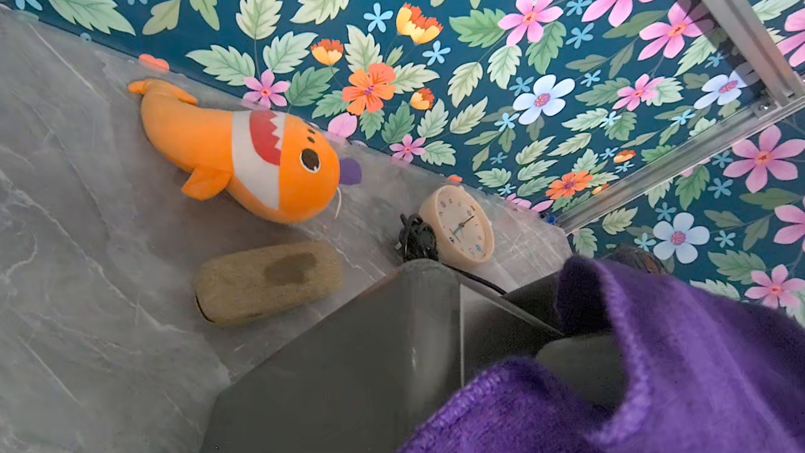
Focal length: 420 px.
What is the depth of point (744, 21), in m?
0.522
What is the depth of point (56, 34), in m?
0.426
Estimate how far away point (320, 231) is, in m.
0.517
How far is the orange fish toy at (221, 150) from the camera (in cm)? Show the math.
True span ≈ 19.5 cm
Endpoints: (144, 128), (339, 184)
Apparent span = √((339 − 144)² + (184 − 128)²) = 203 px
Depth = focal length × true span ÷ apparent span = 420 × 19.5 ÷ 203 = 40.3 cm
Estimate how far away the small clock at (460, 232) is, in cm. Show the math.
True span ≈ 12.1 cm
Endpoints: (441, 188), (475, 265)
Apparent span = √((475 − 441)² + (265 − 188)²) = 84 px
Depth = focal length × true span ÷ apparent span = 420 × 12.1 ÷ 84 = 60.5 cm
